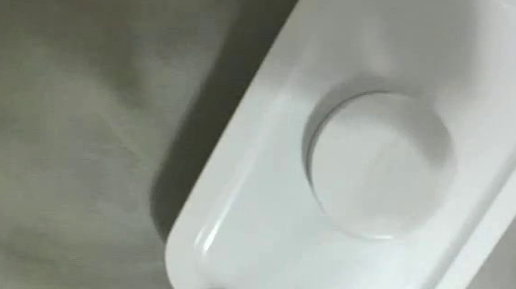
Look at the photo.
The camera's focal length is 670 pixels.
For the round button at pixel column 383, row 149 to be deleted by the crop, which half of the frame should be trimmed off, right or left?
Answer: right
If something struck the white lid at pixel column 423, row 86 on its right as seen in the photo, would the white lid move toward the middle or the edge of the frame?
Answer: the middle
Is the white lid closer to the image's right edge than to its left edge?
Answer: yes
